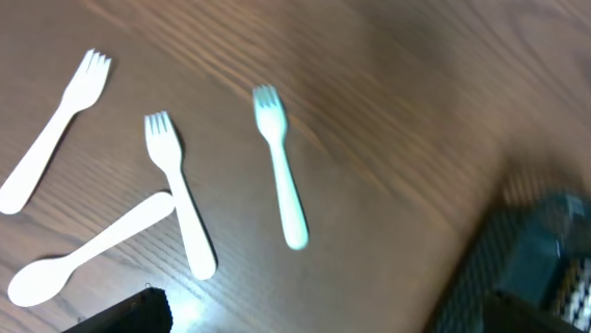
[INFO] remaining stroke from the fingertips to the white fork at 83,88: 9.6 inches
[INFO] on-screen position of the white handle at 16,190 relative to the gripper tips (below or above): above
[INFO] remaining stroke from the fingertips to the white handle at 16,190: 7.6 inches
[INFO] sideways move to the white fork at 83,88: 8.6 inches to the left
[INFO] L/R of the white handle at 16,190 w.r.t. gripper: left
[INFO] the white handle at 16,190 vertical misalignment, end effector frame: 2.4 inches down
